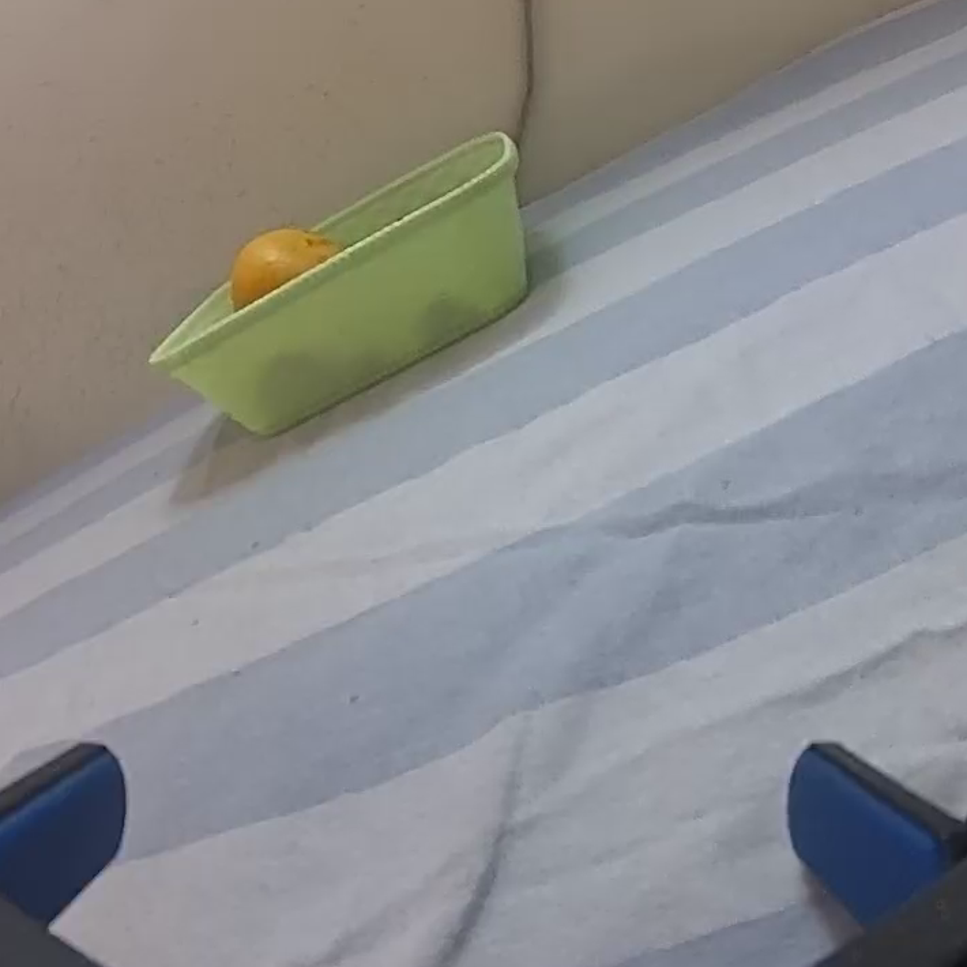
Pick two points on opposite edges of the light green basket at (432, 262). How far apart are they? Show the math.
Physical size: about 15.0 cm
Opposite edges: (193, 387), (518, 210)
Apparent size = sqrt((518 - 193)^2 + (387 - 210)^2) = 370 px
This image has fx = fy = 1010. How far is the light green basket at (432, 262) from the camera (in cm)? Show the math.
Depth = focal length * physical size / apparent size = 1010 * 15.0 / 370 = 40.9 cm
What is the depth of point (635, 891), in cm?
15.5
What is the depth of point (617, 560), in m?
0.23
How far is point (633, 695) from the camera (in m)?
0.19
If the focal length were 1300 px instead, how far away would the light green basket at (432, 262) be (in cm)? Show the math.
Depth = focal length * physical size / apparent size = 1300 * 15.0 / 370 = 52.7 cm
